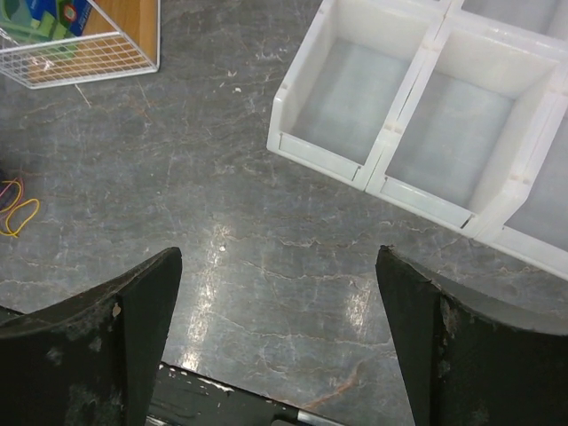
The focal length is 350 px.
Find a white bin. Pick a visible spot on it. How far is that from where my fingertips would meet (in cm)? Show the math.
Where the fingertips would meet: at (277, 256), depth ≈ 14.9 cm
White bin: at (343, 90), depth ≈ 42.0 cm
Ahead = object depth - fingertip depth = 42.0 - 14.9 = 27.1 cm
Right of the fingertips ≈ 7.7 cm
Down from the fingertips ≈ -16.7 cm
Distance = sqrt(ahead^2 + right^2 + down^2) = sqrt(27.1^2 + 7.7^2 + (-16.7)^2) = 32.8 cm
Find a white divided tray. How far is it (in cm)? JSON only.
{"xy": [429, 104], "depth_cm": 40.2}
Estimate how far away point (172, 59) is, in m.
0.46
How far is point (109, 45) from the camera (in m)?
0.41
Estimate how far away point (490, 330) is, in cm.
7.0
